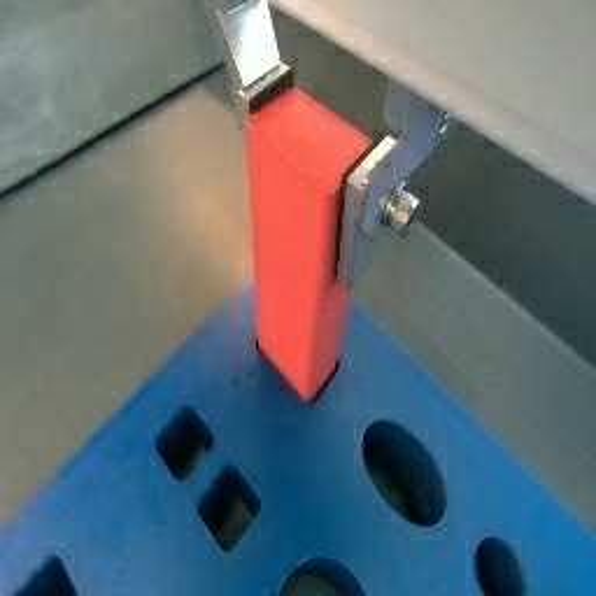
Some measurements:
In this picture, how far from the camera is pixel (396, 250)? Reply in plain English.
12.2 inches or so.
How far do you reckon pixel (94, 101) is from pixel (520, 497)? Reply in plain English.
About 15.9 inches, straight-line.
does the camera sit more than 5 inches from pixel (94, 101)
Write 1 for yes and 0 for no.
1
distance camera pixel (199, 322)
Reply in plain English.
10.5 inches or so.
Need depth of pixel (145, 54) from the camera. Reply in plain English.
Around 14.5 inches.
What's the camera's distance to pixel (285, 504)? Reply in plain English.
6.4 inches from the camera.
Pixel (520, 497) or pixel (185, 208): which one is farther away from the camera? Reply in plain English.
Pixel (185, 208) is deeper.
